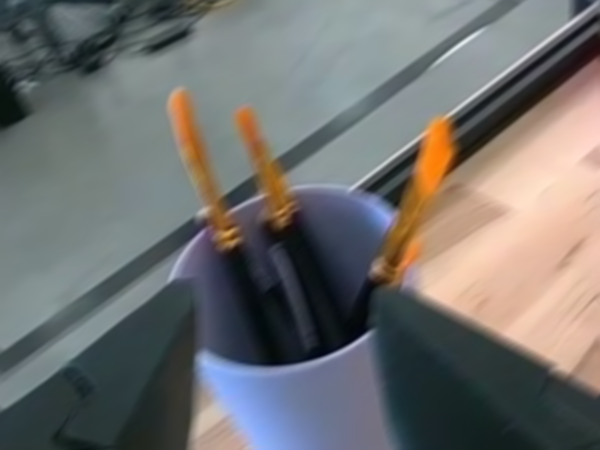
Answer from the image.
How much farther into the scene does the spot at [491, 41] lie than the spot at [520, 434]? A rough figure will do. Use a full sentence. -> The spot at [491, 41] sits deeper in the scene than the spot at [520, 434], by 2037 mm.
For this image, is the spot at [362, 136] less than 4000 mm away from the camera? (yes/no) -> yes
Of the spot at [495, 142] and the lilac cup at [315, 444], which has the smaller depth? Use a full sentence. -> Between the lilac cup at [315, 444] and the spot at [495, 142], the nearer to the camera turns out to be the lilac cup at [315, 444].
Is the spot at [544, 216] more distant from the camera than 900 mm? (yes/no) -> no
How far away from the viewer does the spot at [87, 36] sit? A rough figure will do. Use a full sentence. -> Measured from the camera, the spot at [87, 36] is 2816 mm away.
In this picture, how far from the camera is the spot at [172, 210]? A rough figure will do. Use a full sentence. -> From the lens, the spot at [172, 210] is about 1867 mm away.
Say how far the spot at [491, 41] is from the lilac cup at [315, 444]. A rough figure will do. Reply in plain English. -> Straight-line distance, the spot at [491, 41] to the lilac cup at [315, 444]: 2069 mm.
